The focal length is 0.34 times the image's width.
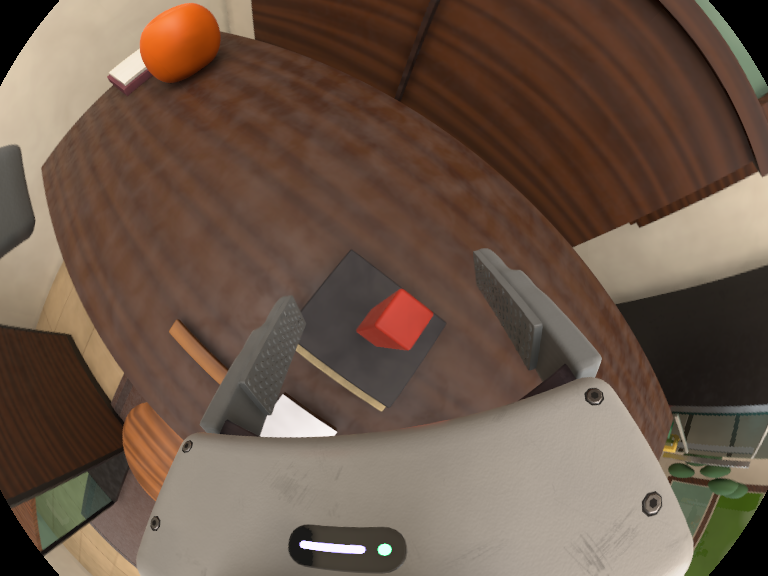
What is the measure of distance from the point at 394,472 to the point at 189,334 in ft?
0.959

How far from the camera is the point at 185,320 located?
244mm

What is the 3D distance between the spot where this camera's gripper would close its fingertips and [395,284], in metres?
0.125

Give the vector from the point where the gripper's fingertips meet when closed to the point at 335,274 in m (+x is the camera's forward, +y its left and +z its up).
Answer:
(0.114, 0.049, 0.015)

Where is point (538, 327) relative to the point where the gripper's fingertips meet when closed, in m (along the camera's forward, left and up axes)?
(-0.072, -0.050, -0.011)

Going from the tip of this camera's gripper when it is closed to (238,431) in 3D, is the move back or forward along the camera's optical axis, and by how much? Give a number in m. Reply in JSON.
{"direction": "back", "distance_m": 0.079}

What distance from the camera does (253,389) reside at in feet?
0.296

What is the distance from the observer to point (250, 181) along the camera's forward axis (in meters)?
0.292

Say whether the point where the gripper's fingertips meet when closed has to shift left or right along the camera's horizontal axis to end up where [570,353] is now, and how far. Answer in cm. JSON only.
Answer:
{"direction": "right", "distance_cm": 5.2}

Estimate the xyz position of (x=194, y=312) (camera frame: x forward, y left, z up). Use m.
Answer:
(0.249, 0.221, -0.029)

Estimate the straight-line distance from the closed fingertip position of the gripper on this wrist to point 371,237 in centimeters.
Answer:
17.7

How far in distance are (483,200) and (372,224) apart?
0.180m

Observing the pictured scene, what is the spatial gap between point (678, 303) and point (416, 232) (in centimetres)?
130.6

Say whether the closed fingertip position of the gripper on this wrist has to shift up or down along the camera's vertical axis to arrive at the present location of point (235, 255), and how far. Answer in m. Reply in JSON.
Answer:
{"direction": "up", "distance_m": 0.040}

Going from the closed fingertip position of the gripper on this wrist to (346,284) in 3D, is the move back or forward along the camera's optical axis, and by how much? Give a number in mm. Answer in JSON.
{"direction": "forward", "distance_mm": 114}

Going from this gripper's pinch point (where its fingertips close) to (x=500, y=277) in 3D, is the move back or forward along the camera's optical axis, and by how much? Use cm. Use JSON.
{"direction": "back", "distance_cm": 4.2}

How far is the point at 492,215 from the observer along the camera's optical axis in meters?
0.359

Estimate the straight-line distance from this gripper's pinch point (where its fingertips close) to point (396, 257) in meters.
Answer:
0.171

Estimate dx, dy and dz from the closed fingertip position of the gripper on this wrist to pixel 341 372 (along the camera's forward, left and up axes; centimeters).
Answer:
(9.6, 4.1, -8.1)

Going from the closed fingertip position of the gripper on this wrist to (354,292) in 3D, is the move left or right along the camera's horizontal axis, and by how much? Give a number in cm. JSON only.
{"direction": "left", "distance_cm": 2.9}
